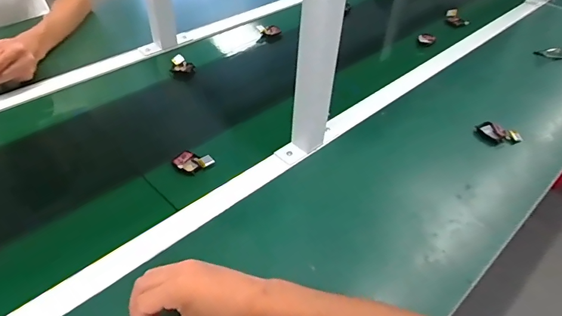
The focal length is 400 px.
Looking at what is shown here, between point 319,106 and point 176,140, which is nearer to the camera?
point 319,106

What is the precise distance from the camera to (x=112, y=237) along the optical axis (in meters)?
0.586

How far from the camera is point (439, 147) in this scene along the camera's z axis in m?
0.683

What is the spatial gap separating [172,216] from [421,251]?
0.347 meters

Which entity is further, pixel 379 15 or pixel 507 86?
pixel 379 15

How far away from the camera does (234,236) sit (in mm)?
560

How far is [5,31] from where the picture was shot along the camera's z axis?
37.44 inches

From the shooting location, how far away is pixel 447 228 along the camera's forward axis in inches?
21.81

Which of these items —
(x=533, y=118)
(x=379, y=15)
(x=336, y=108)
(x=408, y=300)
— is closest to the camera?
(x=408, y=300)

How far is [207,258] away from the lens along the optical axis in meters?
0.538

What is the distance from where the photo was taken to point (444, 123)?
0.757m

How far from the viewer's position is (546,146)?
68.1 centimetres

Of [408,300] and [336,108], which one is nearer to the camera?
[408,300]

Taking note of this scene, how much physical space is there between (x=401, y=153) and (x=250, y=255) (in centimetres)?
29.8

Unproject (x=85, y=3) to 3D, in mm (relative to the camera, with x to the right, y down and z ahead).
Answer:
(-452, -357, 924)

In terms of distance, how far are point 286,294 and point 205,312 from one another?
0.079 m

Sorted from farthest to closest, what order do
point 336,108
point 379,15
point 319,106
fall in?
1. point 336,108
2. point 379,15
3. point 319,106

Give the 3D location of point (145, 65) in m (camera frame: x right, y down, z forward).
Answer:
(-0.301, -0.205, 0.890)

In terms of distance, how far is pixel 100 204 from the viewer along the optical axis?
1.915 ft

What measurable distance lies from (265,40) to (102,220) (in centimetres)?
55.5

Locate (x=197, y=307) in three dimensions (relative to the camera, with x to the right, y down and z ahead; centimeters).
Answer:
(-7.8, 13.9, 37.4)

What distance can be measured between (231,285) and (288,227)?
19.7 centimetres

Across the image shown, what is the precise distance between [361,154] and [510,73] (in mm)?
454
